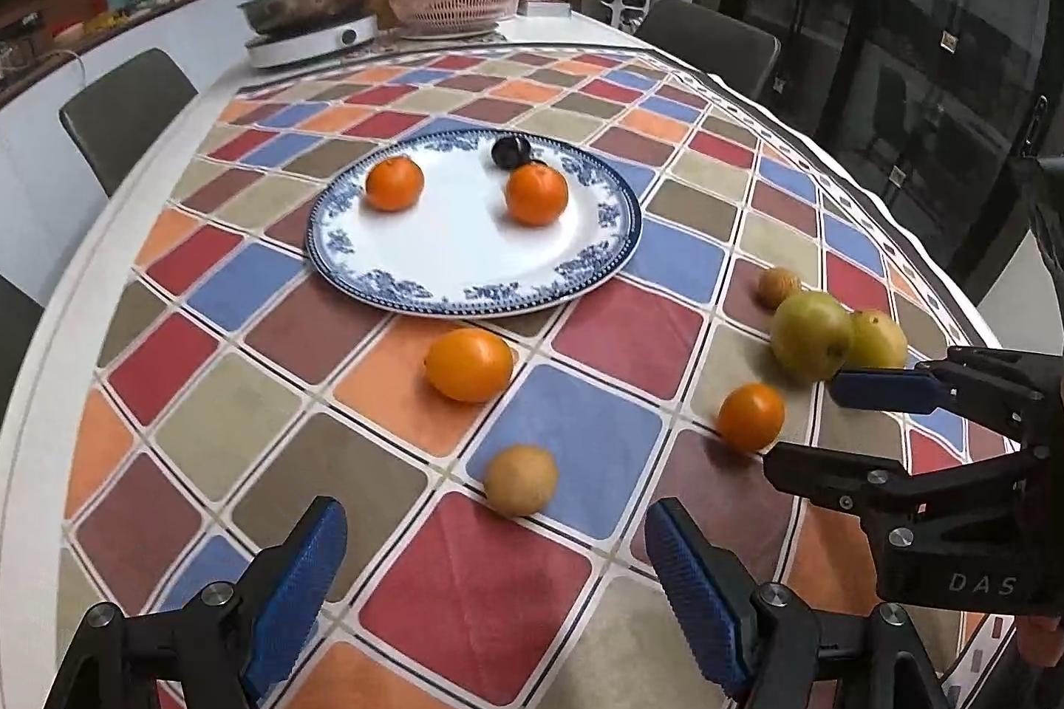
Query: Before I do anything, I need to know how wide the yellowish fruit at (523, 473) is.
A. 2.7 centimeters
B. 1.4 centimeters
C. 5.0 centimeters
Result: A.
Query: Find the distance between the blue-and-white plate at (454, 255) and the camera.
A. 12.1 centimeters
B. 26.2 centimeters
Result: B.
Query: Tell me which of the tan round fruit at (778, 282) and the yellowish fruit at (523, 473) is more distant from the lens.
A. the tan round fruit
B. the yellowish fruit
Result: A.
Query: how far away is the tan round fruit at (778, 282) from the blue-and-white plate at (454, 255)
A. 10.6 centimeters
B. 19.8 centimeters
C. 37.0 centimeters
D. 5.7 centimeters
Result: B.
